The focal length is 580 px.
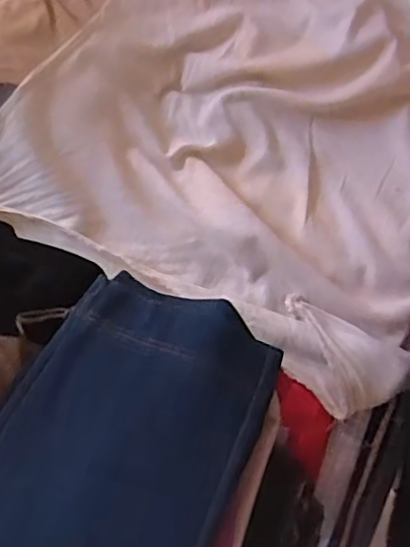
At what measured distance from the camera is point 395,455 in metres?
0.823

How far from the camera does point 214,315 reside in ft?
2.086

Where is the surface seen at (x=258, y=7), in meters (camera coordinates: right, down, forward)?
(0.093, -0.467, 0.946)

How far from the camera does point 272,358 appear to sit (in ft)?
2.072

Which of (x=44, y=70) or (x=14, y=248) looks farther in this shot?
(x=44, y=70)

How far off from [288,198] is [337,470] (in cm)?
38.2

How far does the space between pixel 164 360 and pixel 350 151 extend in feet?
1.617

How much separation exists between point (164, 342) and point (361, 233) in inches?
15.37

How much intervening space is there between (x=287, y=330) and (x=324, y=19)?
1.754 ft

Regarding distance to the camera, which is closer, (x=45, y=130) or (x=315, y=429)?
(x=315, y=429)

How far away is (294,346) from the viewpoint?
0.810 metres

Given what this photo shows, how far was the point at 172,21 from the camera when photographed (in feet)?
3.165

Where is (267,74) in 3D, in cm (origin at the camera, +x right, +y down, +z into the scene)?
(10.5, -33.6, 92.7)

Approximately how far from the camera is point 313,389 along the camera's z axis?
31.49 inches

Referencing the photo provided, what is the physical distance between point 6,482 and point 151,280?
337 millimetres

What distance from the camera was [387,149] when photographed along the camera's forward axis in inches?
35.41

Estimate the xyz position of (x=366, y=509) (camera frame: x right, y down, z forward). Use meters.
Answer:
(0.213, 0.299, 0.800)

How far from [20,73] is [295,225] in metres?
0.505

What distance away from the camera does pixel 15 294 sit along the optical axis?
737mm

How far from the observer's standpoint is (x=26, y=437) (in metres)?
0.587
